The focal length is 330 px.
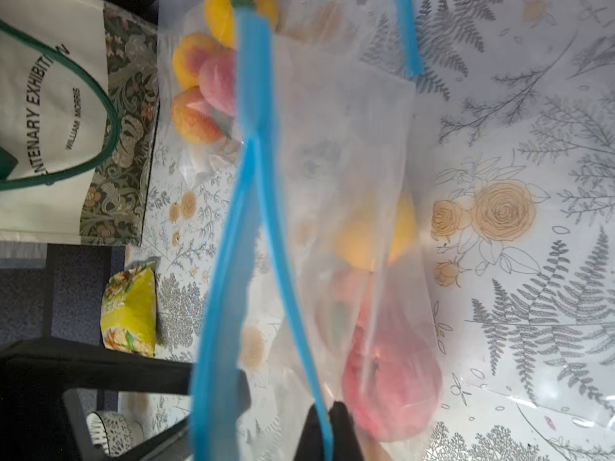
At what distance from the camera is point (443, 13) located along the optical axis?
264 millimetres

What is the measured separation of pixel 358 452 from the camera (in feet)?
0.243

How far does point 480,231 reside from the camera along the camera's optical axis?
0.762 feet

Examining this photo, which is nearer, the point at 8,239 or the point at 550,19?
the point at 550,19

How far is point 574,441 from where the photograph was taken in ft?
0.618

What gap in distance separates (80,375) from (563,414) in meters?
0.257

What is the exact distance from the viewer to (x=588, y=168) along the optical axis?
7.70 inches

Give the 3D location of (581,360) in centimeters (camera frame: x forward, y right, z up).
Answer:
(19.0, 16.8, -7.4)

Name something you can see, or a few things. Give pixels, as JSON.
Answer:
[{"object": "blue zipper strip", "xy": [255, 89]}]

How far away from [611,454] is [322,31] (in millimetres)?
395

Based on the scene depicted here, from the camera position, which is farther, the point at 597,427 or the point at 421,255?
the point at 421,255

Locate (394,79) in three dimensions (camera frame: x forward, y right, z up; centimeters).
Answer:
(28.7, 7.8, 12.5)

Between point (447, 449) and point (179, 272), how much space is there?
39.9cm

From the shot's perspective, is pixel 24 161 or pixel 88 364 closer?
pixel 88 364

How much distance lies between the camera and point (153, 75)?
1.808 feet

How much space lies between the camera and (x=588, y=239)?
19.3 centimetres

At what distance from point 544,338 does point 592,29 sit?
0.614 ft

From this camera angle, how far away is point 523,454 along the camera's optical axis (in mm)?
204
